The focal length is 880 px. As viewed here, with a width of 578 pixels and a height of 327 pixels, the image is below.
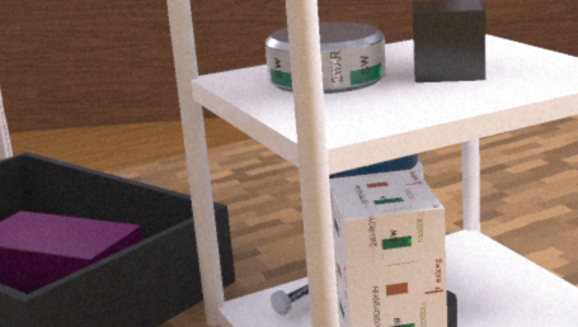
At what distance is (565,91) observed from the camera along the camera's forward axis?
0.564m

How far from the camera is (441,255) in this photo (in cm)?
56.7

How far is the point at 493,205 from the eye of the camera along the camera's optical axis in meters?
0.918

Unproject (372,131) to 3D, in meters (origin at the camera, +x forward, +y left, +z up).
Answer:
(0.516, -0.049, 0.019)

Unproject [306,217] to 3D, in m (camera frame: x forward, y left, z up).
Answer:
(0.496, -0.010, -0.030)

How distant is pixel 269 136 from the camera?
543 millimetres

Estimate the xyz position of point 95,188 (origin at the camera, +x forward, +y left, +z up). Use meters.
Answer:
(0.895, 0.189, -0.024)

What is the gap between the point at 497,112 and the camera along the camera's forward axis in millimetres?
536

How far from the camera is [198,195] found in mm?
697

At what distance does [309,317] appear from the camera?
70.4 cm

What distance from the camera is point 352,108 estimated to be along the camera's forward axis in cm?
56.4

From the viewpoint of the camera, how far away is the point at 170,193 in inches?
32.35
